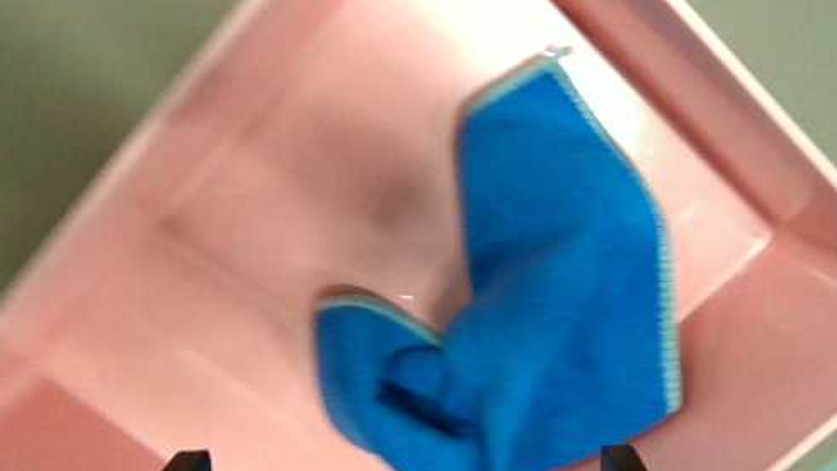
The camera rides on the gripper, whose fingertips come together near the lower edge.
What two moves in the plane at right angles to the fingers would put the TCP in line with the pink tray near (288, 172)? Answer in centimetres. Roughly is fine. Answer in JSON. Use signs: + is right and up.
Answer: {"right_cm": -6, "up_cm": 6}
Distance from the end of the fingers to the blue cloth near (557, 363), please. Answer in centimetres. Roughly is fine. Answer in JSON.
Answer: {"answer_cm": 13}
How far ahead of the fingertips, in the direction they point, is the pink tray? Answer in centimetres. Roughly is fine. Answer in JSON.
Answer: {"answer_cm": 15}
